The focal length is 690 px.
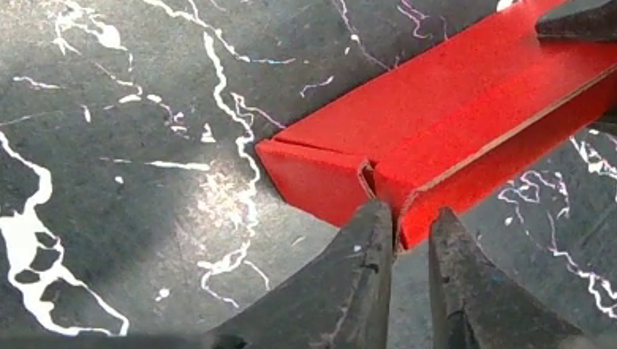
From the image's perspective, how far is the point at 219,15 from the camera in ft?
0.729

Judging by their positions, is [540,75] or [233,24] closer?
[540,75]

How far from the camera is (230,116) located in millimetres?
229

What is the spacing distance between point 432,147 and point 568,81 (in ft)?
0.138

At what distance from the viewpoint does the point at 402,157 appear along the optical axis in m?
0.161

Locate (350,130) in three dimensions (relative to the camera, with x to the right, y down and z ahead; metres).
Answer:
(0.013, -0.013, 0.197)

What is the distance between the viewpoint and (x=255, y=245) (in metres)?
0.238

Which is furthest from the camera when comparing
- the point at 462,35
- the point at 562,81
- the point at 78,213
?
the point at 462,35

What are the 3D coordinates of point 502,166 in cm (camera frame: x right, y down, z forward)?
(5.0, -0.2, 17.2)

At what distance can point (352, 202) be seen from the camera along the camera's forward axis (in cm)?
17.9

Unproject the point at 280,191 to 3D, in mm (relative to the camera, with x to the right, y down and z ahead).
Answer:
(-8, 6, 234)

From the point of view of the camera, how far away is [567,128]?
0.586ft

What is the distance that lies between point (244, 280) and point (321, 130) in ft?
0.204

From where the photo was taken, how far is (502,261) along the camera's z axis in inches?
10.95

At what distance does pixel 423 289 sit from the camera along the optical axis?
0.871 feet

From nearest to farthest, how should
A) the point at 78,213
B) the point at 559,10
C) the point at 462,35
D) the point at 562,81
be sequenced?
the point at 562,81 → the point at 559,10 → the point at 78,213 → the point at 462,35

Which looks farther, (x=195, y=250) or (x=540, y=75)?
(x=195, y=250)

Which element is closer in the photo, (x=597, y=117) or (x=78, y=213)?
(x=597, y=117)

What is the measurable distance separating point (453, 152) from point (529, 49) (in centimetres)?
5.8

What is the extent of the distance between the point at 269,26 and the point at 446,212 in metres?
0.119

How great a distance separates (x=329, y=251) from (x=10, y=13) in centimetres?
13.7

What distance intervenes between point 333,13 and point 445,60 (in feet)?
0.145

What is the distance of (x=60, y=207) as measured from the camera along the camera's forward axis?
0.705 ft
